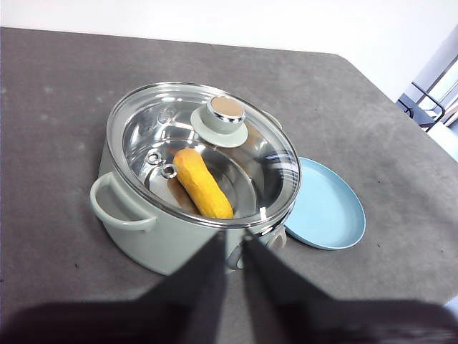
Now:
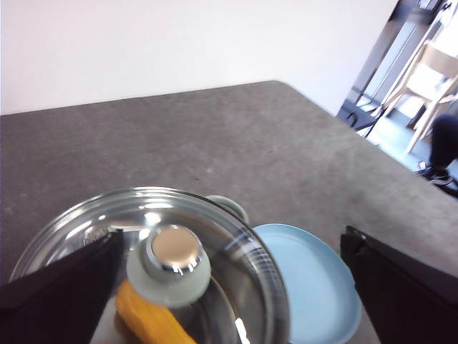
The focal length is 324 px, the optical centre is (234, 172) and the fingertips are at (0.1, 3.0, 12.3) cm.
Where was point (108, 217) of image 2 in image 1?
[182, 100]
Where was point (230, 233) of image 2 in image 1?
[263, 134]
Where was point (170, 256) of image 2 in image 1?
[222, 111]
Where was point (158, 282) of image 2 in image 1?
[210, 129]
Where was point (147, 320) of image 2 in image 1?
[194, 173]
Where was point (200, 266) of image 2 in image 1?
[241, 128]
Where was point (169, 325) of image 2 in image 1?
[209, 181]
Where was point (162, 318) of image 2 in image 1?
[206, 175]
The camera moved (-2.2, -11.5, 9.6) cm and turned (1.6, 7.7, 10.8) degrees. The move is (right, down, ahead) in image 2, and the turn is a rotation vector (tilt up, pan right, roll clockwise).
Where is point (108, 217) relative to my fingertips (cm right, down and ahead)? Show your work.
Match in image 1: (182, 100)
Lens distortion: small
Without the rotation = (182, 100) rotated by (-1.6, -7.7, -10.8) degrees = (124, 123)
Parallax in y = 123 − 217 = -94 px
Pixels from centre = 123 − 172 = -49 px
Depth = (focal length × move down − pixels from centre × move ahead) ÷ parallax = (324 × (-11.5) − (-49) × 9.6) ÷ (-94) = (-3726 − (-470.4)) ÷ (-94) = -3255.6 ÷ (-94) = 34.6 cm
Right of the camera = (x − centre x) × depth ÷ focal length = (108 − 234) × 34.6 ÷ 324 = -13.5 cm
Down from the camera = (y − centre y) × depth ÷ focal length = (217 − 172) × 34.6 ÷ 324 = 4.8 cm
Offset = (right, down, depth) − fingertips = (-13.5, 4.8, 34.6) − (0.1, 3.0, 12.3) = (-13.6, 1.8, 22.3) cm
Between the fingers? no
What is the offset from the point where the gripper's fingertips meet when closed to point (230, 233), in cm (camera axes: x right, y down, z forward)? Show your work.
Match in image 1: (263, 134)
Lens distortion: small
Without the rotation = (263, 134) rotated by (-1.6, -7.7, -10.8) degrees = (213, 143)
Parallax in y = 143 − 233 = -90 px
Pixels from centre = 143 − 172 = -29 px
Depth = (focal length × move down − pixels from centre × move ahead) ÷ parallax = (324 × (-11.5) − (-29) × 9.6) ÷ (-90) = (-3726 − (-278.4)) ÷ (-90) = -3447.6 ÷ (-90) = 38.3 cm
Right of the camera = (x − centre x) × depth ÷ focal length = (230 − 234) × 38.3 ÷ 324 = -0.5 cm
Down from the camera = (y − centre y) × depth ÷ focal length = (233 − 172) × 38.3 ÷ 324 = 7.2 cm
Offset = (right, down, depth) − fingertips = (-0.5, 7.2, 38.3) − (0.1, 3.0, 12.3) = (-0.6, 4.2, 26.0) cm
Between the fingers? no
